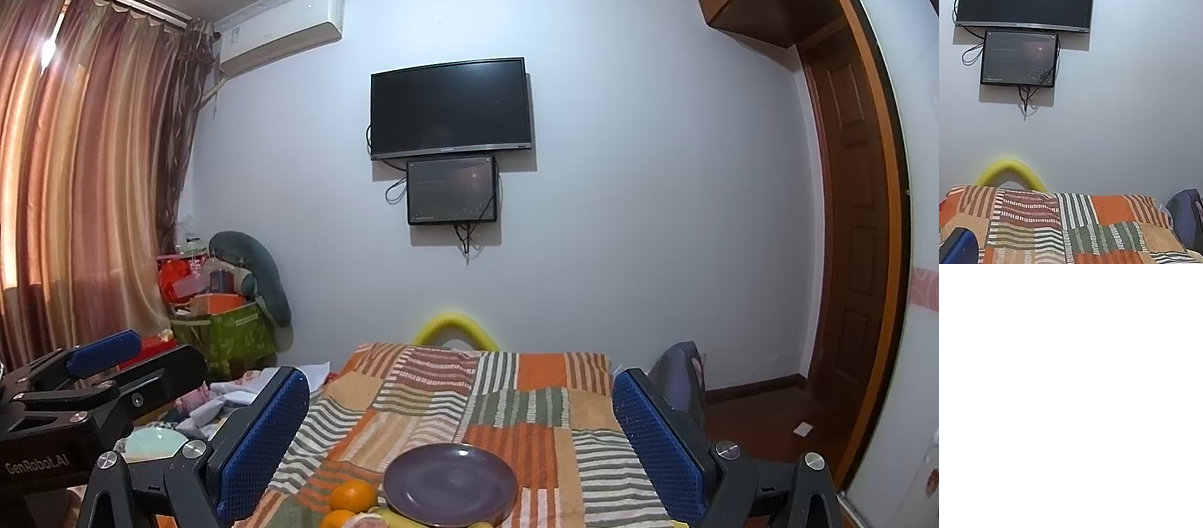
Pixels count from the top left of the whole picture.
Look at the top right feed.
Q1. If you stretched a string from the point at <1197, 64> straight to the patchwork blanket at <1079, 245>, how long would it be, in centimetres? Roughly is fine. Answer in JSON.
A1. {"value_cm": 145}

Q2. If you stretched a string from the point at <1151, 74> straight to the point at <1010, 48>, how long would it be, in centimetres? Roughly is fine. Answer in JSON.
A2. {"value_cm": 82}

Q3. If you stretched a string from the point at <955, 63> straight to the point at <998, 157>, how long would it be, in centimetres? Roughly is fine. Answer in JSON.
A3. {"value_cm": 58}

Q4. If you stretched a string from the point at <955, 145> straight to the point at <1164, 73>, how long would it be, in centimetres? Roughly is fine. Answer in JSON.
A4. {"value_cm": 129}

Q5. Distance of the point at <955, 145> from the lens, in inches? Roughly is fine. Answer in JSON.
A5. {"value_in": 61}

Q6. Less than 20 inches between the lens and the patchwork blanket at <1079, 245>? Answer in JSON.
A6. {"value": false}

